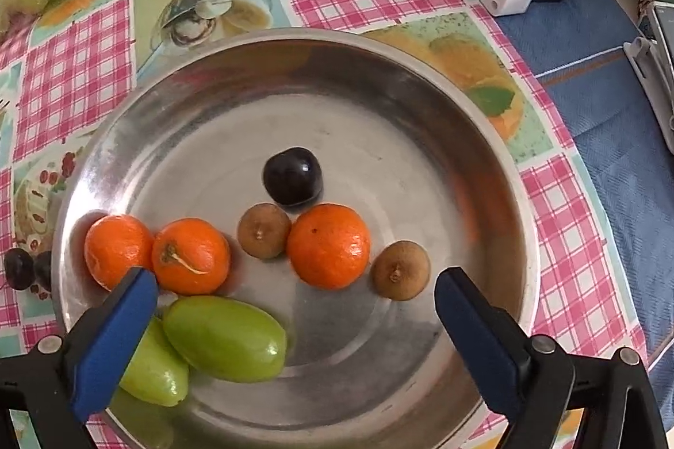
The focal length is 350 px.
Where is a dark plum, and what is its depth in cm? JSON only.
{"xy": [293, 180], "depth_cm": 16.1}
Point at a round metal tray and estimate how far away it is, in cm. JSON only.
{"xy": [373, 398], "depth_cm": 14.0}
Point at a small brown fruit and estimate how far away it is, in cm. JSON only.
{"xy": [402, 265], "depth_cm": 14.1}
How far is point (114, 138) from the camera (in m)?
0.18
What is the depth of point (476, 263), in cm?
15.0
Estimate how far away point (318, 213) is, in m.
0.15
